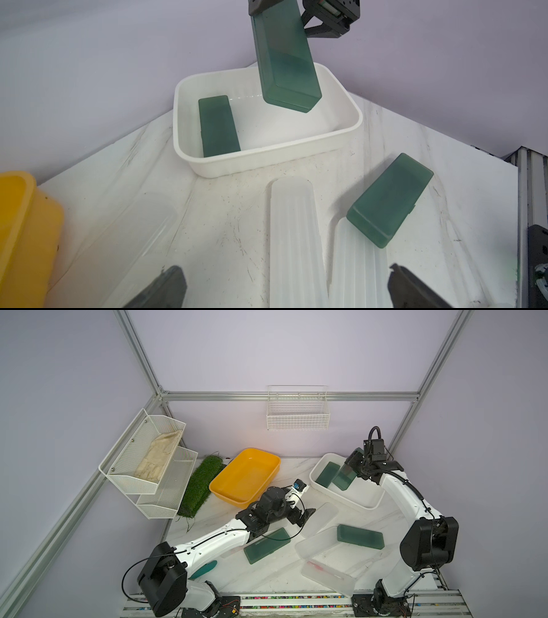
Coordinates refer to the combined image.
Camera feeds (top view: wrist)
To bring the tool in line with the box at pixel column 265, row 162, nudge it left.
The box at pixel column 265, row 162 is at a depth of 39.7 cm.
